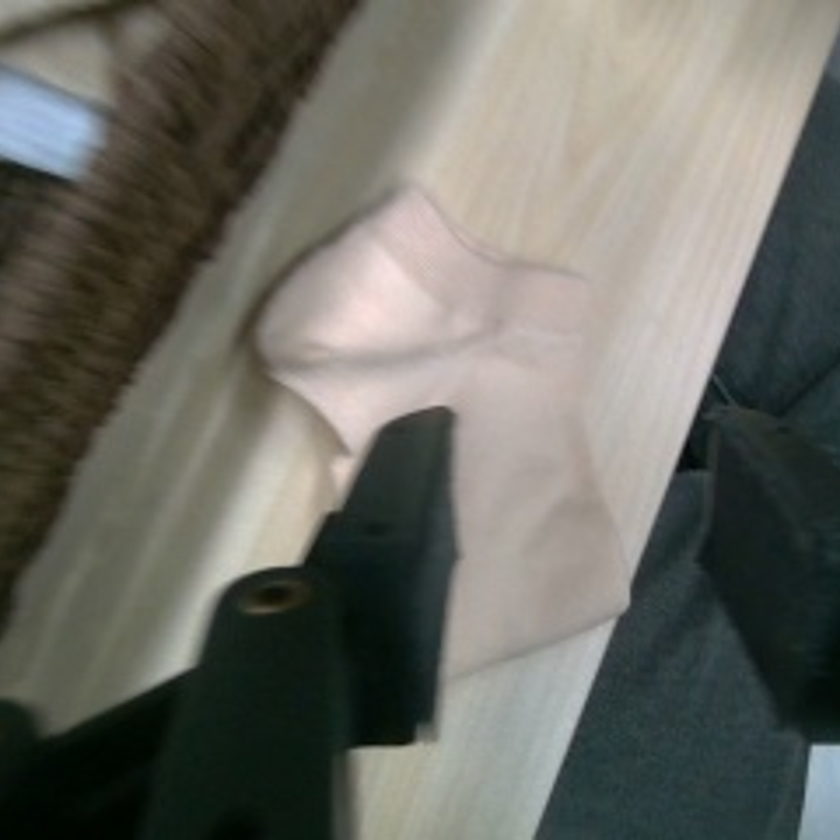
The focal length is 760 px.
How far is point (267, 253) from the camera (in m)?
0.204
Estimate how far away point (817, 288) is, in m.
0.365
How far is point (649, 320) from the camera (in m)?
0.244
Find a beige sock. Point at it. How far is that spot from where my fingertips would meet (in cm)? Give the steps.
Where the fingertips would meet: pixel (576, 470), depth ≈ 11.4 cm
Beige sock: pixel (411, 323), depth ≈ 21.5 cm
Ahead = object depth - fingertip depth = 21.5 - 11.4 = 10.1 cm
Right of the fingertips ≈ -3.8 cm
Down from the fingertips ≈ -3.5 cm
Distance = √(ahead² + right² + down²) = √(10.1² + (-3.8)² + (-3.5)²) = 11.3 cm
